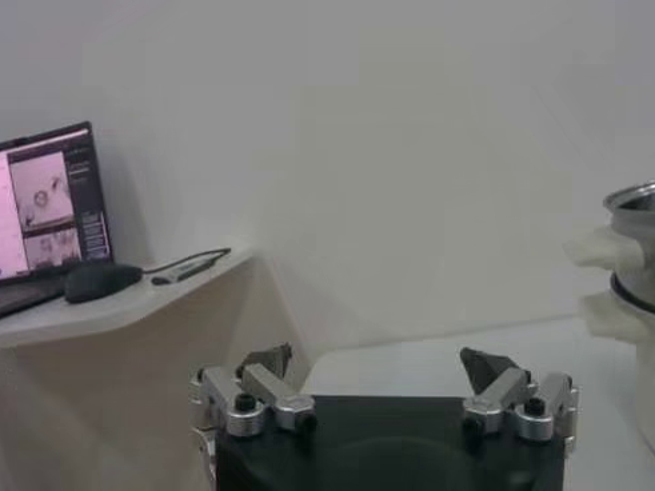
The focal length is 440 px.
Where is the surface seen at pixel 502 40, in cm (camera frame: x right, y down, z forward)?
(25.9, -30.2, 62.8)

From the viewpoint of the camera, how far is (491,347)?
2.084ft

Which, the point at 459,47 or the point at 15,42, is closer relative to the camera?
the point at 459,47

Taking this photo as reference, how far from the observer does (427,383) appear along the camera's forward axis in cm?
58.1

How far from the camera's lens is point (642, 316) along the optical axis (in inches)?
12.32

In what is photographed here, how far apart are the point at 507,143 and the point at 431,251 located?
0.667ft

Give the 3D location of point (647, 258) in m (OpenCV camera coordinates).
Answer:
(0.230, 0.009, 0.295)

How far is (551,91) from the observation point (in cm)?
62.3

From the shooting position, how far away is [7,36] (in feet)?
2.70

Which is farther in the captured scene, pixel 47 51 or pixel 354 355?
pixel 47 51

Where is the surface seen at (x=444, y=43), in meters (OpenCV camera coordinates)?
(0.177, -0.304, 0.647)

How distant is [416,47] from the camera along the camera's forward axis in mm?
658

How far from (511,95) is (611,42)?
15.2 cm

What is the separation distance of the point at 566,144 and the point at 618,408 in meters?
0.38

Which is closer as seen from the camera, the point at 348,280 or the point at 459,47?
the point at 459,47

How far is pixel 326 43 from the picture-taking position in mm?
689

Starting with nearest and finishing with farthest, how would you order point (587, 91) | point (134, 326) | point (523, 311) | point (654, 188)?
1. point (654, 188)
2. point (587, 91)
3. point (523, 311)
4. point (134, 326)

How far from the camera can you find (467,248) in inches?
27.17

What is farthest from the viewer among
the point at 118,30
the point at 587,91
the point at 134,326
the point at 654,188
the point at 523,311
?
the point at 134,326

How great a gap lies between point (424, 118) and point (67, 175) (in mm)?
602

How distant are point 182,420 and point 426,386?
533 mm

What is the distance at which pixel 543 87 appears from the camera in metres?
0.62

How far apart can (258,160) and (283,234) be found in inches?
5.12
